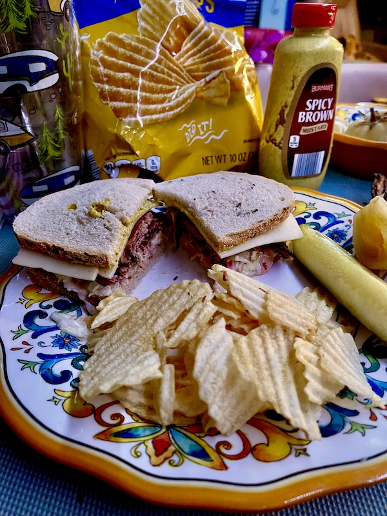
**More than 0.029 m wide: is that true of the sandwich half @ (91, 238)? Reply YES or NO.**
YES

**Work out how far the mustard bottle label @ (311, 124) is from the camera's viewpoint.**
Roughly 0.386 m from the viewpoint.

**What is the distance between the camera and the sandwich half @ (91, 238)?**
The depth is 0.311 m.

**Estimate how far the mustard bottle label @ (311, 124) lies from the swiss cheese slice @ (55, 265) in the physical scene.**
Straight line: 0.207 m.

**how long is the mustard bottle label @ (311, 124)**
I'd guess 0.085 m.

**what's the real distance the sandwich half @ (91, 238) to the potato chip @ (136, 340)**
About 0.083 m.

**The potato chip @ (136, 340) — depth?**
0.253 m from the camera.

